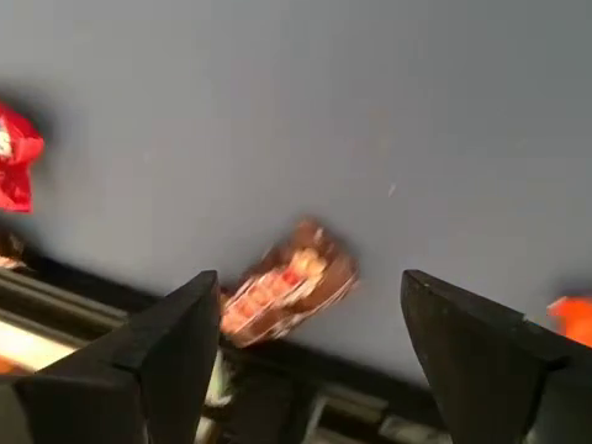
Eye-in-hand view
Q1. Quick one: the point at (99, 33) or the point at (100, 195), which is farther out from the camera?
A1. The point at (100, 195)

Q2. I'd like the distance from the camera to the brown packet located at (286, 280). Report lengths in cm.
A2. 18.7 cm

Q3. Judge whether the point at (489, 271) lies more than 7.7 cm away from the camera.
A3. Yes

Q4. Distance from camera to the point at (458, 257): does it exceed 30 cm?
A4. No

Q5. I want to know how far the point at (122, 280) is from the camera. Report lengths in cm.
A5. 25.0 cm

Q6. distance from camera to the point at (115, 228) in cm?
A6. 22.5 cm

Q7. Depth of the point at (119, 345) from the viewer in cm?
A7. 6.4 cm

